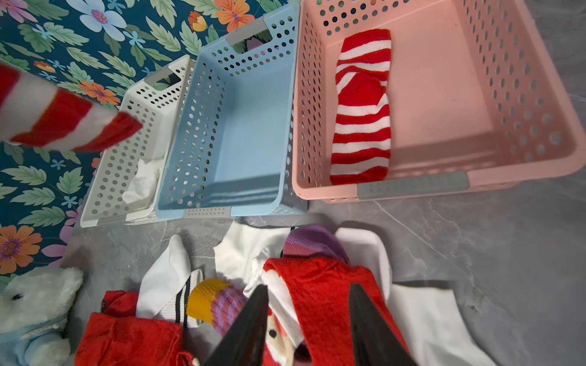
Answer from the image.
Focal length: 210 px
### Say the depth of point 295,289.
I'd estimate 7.9 inches.

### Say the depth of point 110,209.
I'd estimate 15.7 inches.

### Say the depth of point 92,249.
I'd estimate 18.8 inches.

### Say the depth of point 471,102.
I'd estimate 9.4 inches.

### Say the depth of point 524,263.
I'd estimate 7.2 inches.

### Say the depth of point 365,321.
I'd estimate 2.8 inches.

